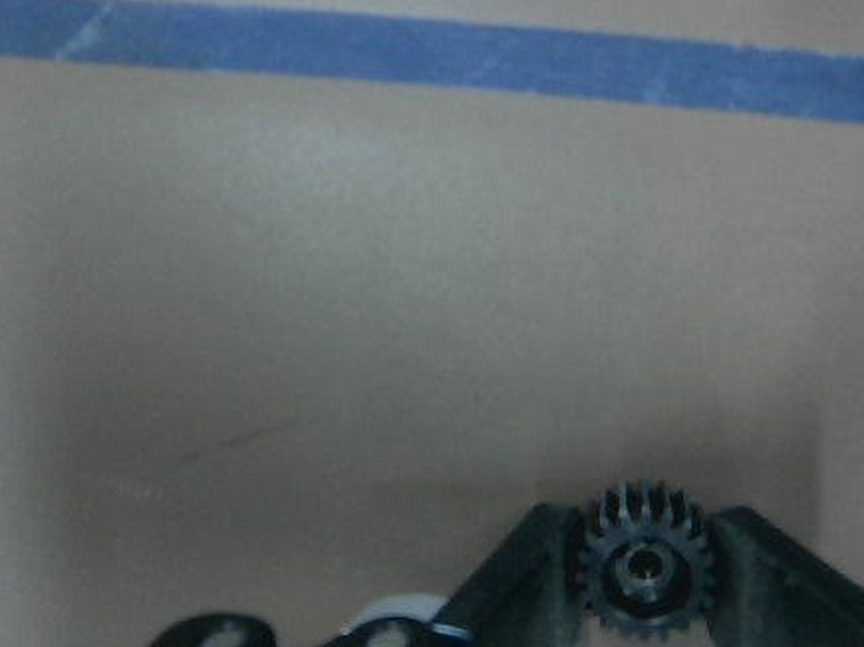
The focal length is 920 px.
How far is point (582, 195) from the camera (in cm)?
14.1
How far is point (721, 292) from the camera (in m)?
0.142
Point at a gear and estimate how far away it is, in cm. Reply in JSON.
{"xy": [648, 584], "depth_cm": 14.1}
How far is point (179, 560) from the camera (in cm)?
15.1
